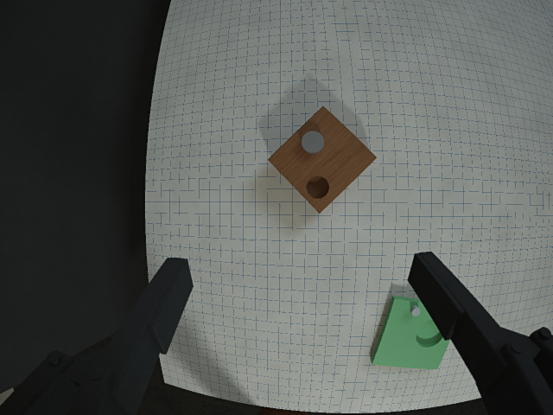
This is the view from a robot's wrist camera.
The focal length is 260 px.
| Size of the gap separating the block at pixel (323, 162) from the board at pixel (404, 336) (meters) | 0.143 |
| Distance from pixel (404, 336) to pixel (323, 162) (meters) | 0.248 |
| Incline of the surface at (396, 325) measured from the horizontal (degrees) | 0 |
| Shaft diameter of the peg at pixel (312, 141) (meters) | 0.025 |
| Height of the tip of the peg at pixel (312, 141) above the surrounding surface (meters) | 0.008 |
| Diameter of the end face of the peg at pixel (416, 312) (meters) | 0.011 |
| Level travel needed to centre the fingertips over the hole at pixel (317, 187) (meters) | 0.045 |
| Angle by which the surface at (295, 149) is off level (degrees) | 0 |
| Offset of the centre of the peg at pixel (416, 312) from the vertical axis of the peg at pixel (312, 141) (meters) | 0.241 |
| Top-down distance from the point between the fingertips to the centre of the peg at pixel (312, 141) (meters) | 0.095 |
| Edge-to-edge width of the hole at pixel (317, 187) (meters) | 0.026 |
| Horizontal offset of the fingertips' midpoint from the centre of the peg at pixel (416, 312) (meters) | 0.164 |
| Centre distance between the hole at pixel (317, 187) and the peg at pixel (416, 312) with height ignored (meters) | 0.199 |
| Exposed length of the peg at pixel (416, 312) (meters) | 0.009 |
